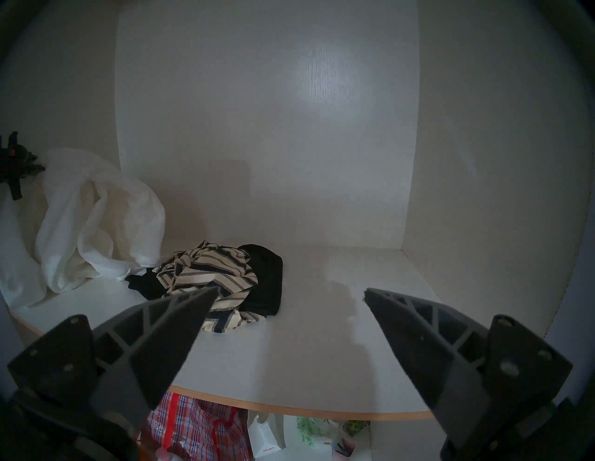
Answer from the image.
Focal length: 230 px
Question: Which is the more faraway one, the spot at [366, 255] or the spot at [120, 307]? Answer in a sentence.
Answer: Measured from the camera, the farther of the spot at [366, 255] and the spot at [120, 307] is the spot at [366, 255].

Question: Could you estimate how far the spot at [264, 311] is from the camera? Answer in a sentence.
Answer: Relative to the camera, the spot at [264, 311] sits at a depth of 39.6 centimetres.

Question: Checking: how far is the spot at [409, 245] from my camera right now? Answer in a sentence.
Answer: The estimated depth of the spot at [409, 245] from the camera is 63.3 centimetres.

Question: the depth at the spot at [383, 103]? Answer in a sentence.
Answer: The spot at [383, 103] lies at roughly 57.8 centimetres from the camera.

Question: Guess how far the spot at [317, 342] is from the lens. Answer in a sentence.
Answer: The z-distance from the camera to the spot at [317, 342] is 34.4 centimetres.

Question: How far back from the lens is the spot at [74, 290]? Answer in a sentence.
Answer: The depth of the spot at [74, 290] is 43.6 centimetres.

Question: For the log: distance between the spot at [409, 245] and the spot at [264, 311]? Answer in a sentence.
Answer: The estimated distance from the spot at [264, 311] to the spot at [409, 245] is 46.4 centimetres.

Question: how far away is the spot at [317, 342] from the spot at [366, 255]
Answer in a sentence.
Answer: Measured point to point, the spot at [366, 255] and the spot at [317, 342] are 37.5 centimetres apart.

